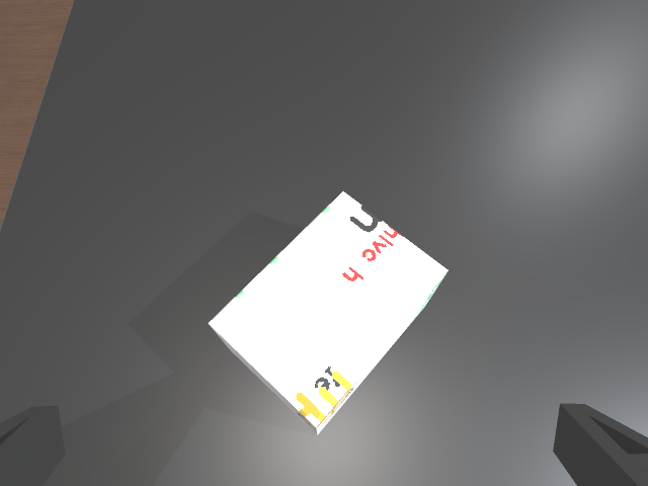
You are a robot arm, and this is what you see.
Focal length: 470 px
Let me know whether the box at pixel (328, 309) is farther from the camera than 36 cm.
No.

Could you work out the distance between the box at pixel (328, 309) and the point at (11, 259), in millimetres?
152 mm.

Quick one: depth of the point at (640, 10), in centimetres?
27.8 cm.

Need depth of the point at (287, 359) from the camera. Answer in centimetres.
14.9 cm.

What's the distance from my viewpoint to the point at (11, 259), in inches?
8.2 in.

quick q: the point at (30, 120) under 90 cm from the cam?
No.

